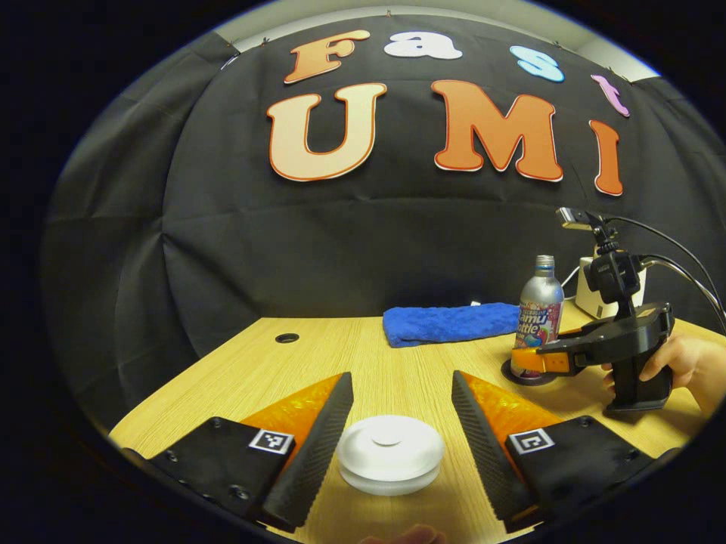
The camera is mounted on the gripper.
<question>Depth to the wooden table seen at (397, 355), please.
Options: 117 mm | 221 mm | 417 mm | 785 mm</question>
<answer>417 mm</answer>
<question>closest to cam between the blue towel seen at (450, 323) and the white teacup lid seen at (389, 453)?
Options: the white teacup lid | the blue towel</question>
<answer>the white teacup lid</answer>
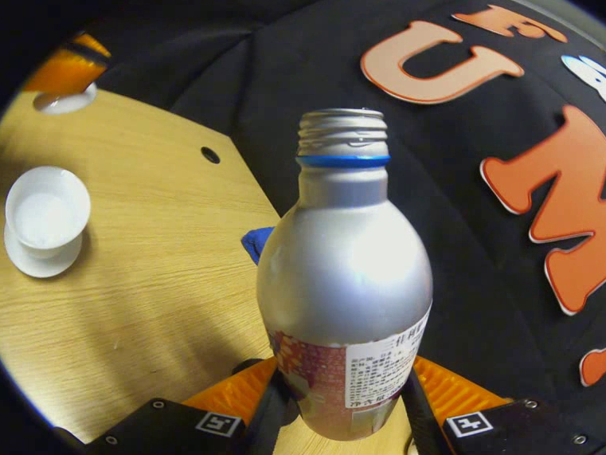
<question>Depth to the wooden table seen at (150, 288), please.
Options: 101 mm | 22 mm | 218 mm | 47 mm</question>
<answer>218 mm</answer>
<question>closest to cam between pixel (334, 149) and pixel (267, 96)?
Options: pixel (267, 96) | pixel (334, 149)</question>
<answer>pixel (334, 149)</answer>
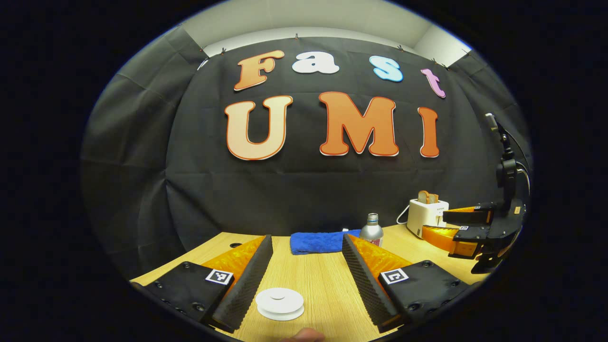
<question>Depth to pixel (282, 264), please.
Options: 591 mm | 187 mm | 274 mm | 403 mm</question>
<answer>403 mm</answer>
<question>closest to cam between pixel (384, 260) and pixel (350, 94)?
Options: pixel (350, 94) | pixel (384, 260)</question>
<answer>pixel (384, 260)</answer>
